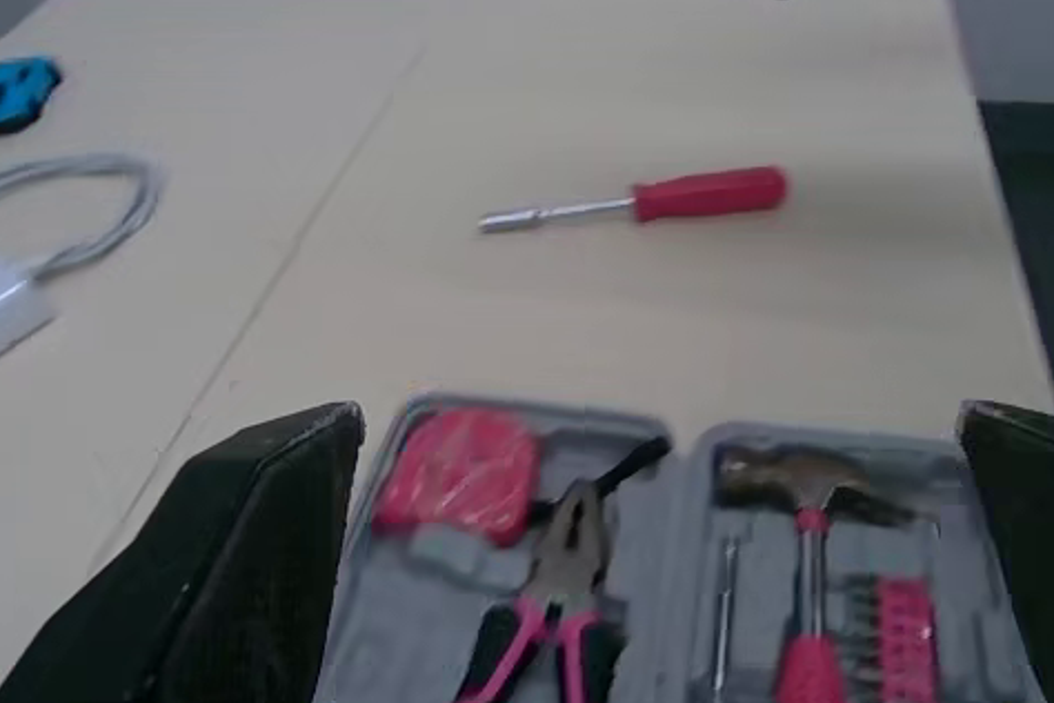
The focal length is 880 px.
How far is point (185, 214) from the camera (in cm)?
52.7
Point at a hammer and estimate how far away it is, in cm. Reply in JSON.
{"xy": [814, 483], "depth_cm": 33.0}
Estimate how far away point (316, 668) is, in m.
0.08
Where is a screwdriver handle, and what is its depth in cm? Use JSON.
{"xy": [750, 187], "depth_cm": 46.7}
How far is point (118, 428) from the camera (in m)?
0.41
